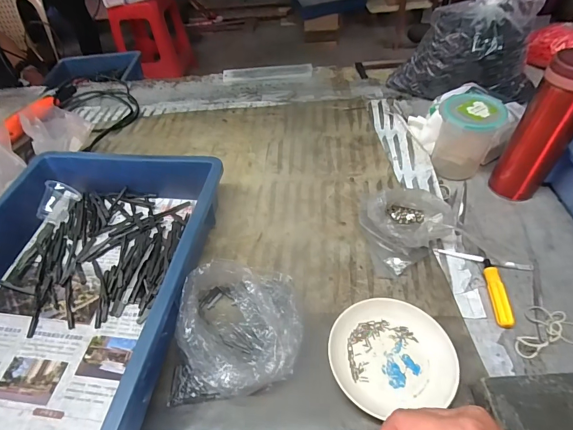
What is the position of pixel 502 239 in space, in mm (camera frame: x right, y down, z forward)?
(278, 32, 474)

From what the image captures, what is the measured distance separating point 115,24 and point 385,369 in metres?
2.011

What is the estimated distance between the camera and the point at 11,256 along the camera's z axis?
0.447m

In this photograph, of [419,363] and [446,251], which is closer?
[419,363]

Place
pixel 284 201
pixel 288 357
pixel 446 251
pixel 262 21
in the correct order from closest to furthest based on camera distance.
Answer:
pixel 288 357, pixel 446 251, pixel 284 201, pixel 262 21

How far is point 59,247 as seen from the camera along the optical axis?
0.466 m

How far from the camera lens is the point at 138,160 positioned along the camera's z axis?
50.1 centimetres

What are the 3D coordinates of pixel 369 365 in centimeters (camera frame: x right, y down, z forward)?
(8.3, 15.2, 36.2)

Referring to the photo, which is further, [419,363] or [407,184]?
[407,184]

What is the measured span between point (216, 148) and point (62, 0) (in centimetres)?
174.8

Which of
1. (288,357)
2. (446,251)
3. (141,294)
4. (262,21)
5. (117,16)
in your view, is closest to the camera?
(288,357)

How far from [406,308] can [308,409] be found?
14.7cm

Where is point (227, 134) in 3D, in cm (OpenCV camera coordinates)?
(-11.1, -15.0, 64.7)

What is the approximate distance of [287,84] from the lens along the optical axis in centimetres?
75.1

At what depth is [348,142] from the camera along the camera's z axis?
2.016ft

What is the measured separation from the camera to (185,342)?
1.117 feet

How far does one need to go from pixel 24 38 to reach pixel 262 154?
1.268m

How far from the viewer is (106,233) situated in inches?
19.01

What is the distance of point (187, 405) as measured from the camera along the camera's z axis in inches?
13.42

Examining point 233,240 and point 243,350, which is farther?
point 233,240

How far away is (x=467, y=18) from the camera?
597 millimetres

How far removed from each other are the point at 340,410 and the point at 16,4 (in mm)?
1651

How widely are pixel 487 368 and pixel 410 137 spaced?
0.376 meters
